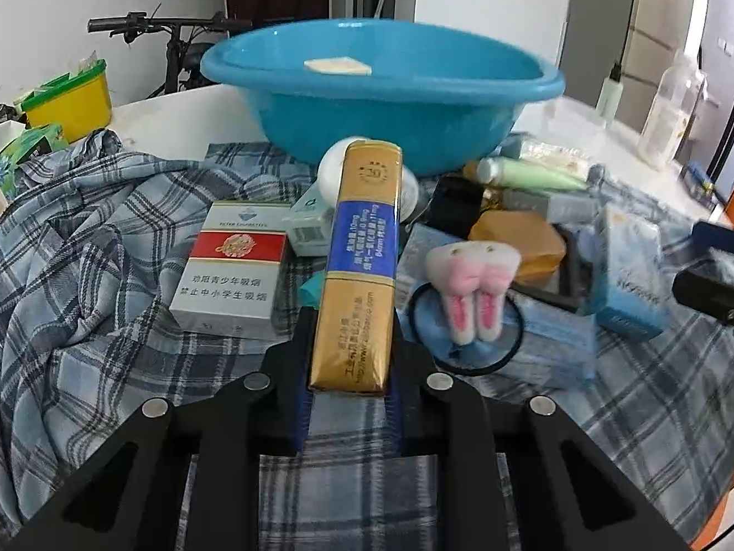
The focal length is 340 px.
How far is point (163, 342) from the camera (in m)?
0.157
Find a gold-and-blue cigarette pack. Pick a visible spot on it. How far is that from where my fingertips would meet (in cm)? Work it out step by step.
Where the fingertips would meet: pixel (345, 317), depth ≈ 13.1 cm
Gold-and-blue cigarette pack: pixel (354, 323), depth ≈ 9.0 cm
Ahead = object depth - fingertip depth = 9.0 - 13.1 = -4.1 cm
Right of the fingertips ≈ 0.2 cm
Down from the fingertips ≈ -0.9 cm
Distance = sqrt(ahead^2 + right^2 + down^2) = sqrt((-4.1)^2 + 0.2^2 + (-0.9)^2) = 4.2 cm
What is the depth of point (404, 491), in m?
0.111
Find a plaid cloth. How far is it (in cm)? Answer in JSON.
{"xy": [69, 333], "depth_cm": 14.4}
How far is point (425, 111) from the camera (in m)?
0.199
